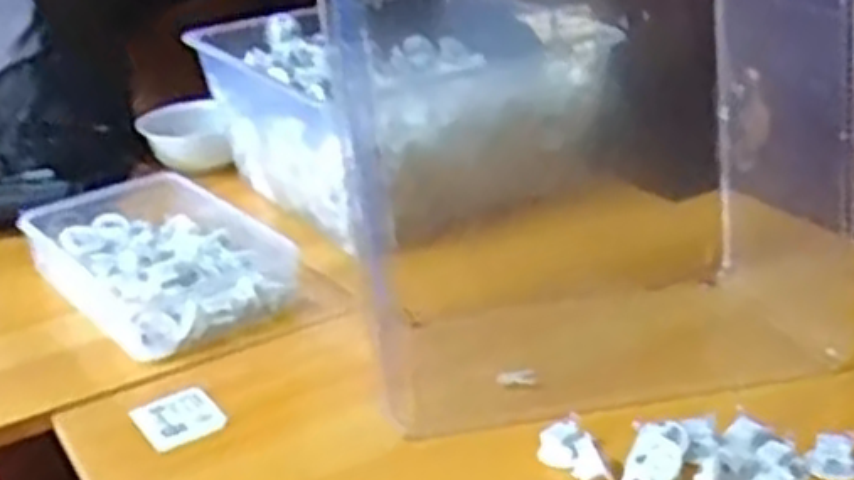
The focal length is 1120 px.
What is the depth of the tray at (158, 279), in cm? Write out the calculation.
Opposite edges: (17, 223), (296, 294)
True size ≈ 23.3 cm
Size in the image = √((296 − 17)² + (294 − 223)²) = 288 px
Distance = focal length × true size / size in the image = 1120 × 23.3 / 288 = 90.6 cm
